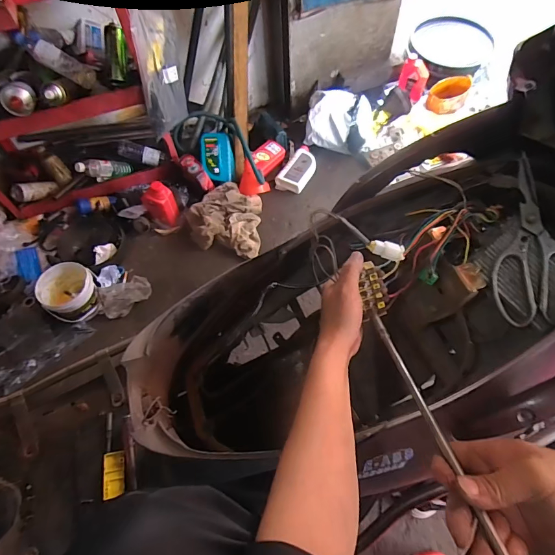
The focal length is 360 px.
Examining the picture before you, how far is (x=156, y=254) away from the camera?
135.9cm

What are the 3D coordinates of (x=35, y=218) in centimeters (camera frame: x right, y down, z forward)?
(-89.1, -21.9, 134.1)

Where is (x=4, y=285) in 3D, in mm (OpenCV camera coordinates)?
(-904, 27, 1205)

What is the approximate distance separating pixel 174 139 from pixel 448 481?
4.700 ft

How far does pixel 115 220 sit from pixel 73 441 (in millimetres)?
872

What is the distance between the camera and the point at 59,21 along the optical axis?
4.048 feet

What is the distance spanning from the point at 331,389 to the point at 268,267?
249mm

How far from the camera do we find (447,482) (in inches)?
11.65

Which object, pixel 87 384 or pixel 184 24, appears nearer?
pixel 87 384

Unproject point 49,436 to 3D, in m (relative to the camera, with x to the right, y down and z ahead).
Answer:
(-0.474, 0.331, 0.756)

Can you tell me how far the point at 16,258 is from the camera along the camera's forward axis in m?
1.260

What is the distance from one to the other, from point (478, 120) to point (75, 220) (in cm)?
135.1

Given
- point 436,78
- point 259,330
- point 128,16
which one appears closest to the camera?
point 259,330

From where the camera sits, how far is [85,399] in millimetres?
773

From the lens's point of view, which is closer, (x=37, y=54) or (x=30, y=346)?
(x=37, y=54)

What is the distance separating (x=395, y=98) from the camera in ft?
5.536

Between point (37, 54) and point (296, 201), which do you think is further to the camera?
point (296, 201)

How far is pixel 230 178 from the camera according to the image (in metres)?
1.452

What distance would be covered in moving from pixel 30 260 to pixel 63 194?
0.272 m

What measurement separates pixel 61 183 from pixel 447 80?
5.731 feet

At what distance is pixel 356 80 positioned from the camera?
5.455 ft

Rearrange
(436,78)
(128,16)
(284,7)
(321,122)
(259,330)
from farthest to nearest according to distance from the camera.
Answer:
1. (436,78)
2. (321,122)
3. (284,7)
4. (128,16)
5. (259,330)

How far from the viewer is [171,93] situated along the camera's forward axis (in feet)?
3.858
